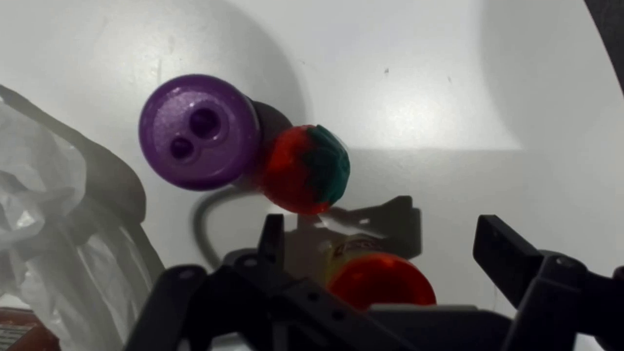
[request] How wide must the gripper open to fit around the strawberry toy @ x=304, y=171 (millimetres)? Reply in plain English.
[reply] In reality, the strawberry toy @ x=304, y=171 is 39 mm wide.
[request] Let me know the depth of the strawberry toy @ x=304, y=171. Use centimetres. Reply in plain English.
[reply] The strawberry toy @ x=304, y=171 sits 15.4 cm from the camera.
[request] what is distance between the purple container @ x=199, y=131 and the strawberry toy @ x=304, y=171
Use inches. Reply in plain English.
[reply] Taking depth into account, the purple container @ x=199, y=131 and the strawberry toy @ x=304, y=171 are 1.8 in apart.
